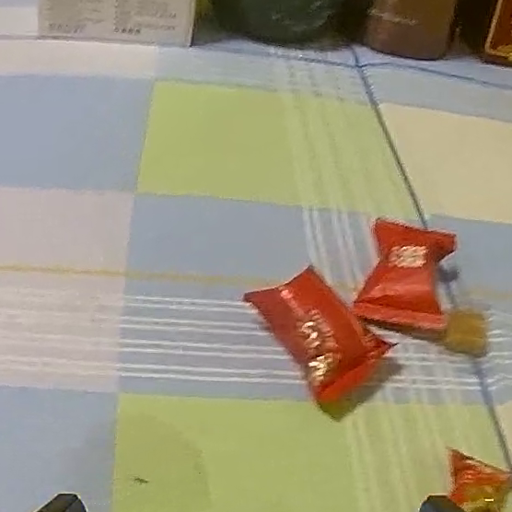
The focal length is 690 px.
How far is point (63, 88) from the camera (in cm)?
46.3
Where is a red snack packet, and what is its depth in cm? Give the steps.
Location: (306, 316)
Edge pixels: (288, 280), (361, 382)
Span in the image = √((361 - 288)² + (382 - 280)²) = 125 px
Actual span ≈ 5.6 cm
Depth = focal length · actual span / span in the image = 690 · 5.6 / 125 = 30.9 cm
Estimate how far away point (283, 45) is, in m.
0.561
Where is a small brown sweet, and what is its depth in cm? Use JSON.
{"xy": [464, 336], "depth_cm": 33.6}
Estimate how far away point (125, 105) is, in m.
0.457
